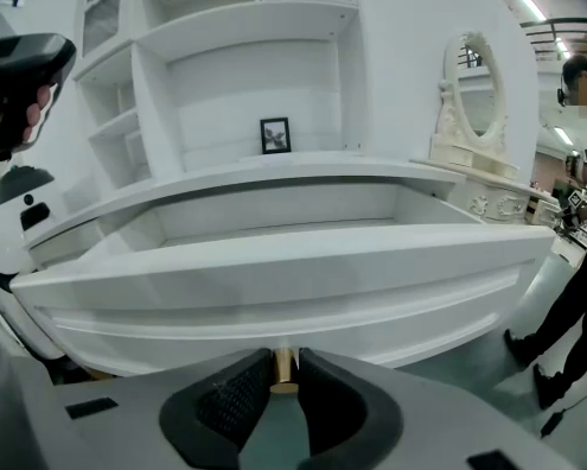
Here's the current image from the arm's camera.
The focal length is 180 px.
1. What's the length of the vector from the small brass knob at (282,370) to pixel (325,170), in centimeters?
21.3
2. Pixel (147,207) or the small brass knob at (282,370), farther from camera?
pixel (147,207)
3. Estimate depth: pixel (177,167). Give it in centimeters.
67.5
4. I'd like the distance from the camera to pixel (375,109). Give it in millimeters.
743
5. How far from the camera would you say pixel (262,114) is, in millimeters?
712
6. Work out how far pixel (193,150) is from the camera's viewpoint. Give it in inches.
28.6
